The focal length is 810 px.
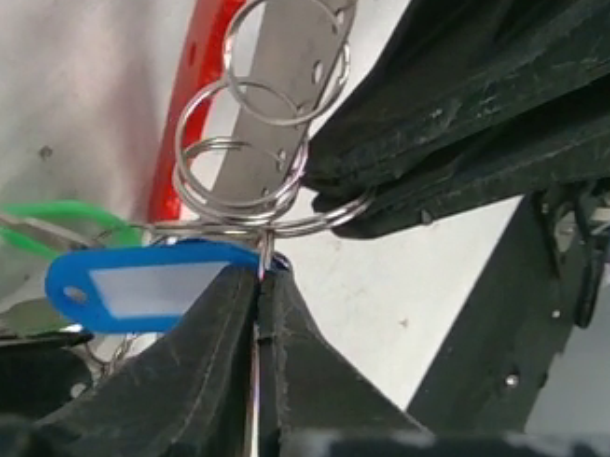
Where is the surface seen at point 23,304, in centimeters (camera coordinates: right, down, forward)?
(-7.2, 1.9, 20.6)

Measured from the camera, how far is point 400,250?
1.218 feet

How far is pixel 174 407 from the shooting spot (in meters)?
0.083

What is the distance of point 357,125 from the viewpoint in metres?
0.148

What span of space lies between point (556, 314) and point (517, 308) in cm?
6.3

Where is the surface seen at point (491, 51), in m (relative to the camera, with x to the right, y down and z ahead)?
(0.034, -0.032, 0.145)

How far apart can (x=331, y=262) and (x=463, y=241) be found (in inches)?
4.64

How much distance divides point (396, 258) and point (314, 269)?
0.063 meters

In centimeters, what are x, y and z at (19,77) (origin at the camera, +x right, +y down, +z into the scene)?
(-7.4, -3.9, 20.6)

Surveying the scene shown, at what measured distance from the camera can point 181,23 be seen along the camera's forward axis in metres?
0.248

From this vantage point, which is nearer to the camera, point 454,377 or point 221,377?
point 221,377

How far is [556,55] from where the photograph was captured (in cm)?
13.4

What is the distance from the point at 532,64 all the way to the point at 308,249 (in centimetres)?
18.8

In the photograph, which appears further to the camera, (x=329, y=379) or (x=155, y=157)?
(x=155, y=157)

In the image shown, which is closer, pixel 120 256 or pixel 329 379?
pixel 329 379

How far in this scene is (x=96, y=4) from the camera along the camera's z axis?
0.729 ft

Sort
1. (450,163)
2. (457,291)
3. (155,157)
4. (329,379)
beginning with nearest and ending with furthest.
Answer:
1. (329,379)
2. (450,163)
3. (155,157)
4. (457,291)

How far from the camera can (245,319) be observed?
120 millimetres

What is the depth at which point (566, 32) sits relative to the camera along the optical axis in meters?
0.132

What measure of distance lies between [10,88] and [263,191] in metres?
0.091

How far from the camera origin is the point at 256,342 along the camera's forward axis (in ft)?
0.395

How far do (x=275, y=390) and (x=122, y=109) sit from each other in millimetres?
163

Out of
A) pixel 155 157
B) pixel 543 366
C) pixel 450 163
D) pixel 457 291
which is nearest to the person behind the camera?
pixel 450 163
